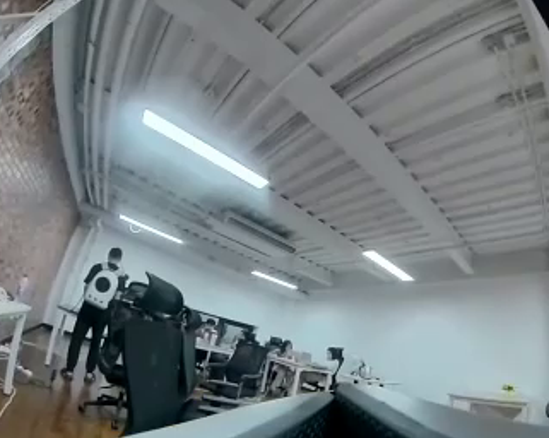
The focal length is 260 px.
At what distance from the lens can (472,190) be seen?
7.215 ft

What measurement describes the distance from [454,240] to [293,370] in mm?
3246

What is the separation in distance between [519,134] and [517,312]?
7.895 feet

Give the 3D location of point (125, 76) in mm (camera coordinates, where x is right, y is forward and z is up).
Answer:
(-1388, 2234, 1325)

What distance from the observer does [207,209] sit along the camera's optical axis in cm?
397.4

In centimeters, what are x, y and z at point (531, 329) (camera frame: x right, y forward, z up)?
(320.7, 204.9, -129.4)

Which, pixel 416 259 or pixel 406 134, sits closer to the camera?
pixel 406 134

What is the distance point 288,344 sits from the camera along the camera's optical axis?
14.153 ft

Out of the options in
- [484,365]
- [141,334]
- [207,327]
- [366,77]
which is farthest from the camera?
[207,327]

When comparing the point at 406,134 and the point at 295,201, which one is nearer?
the point at 406,134

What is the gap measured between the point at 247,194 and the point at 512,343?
400.8cm

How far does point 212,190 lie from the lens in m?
3.594

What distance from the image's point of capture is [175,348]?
131.5 cm

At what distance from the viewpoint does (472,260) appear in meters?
3.076

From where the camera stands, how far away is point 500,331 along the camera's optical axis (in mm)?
2336

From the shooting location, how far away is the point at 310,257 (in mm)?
4568

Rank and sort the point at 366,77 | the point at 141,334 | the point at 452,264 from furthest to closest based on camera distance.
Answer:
the point at 452,264 → the point at 366,77 → the point at 141,334

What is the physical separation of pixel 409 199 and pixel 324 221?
1.406 metres

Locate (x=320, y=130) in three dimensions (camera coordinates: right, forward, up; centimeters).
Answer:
(38.8, 227.6, 79.4)

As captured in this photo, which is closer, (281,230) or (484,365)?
(484,365)

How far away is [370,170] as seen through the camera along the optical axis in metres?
2.188

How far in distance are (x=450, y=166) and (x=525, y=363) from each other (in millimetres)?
2696

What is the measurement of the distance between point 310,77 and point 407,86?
0.699 m
